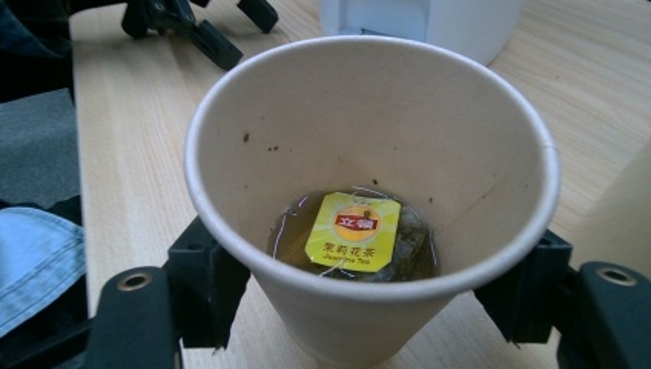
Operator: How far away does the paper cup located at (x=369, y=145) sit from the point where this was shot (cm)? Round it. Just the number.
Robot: 12
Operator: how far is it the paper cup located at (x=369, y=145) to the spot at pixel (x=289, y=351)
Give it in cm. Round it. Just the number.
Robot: 9
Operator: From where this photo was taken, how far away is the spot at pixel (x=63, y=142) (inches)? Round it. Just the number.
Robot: 49
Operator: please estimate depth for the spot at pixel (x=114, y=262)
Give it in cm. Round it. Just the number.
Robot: 17
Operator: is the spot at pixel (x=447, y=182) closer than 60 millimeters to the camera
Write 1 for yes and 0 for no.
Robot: 0
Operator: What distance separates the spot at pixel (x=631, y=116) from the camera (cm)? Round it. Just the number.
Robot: 24
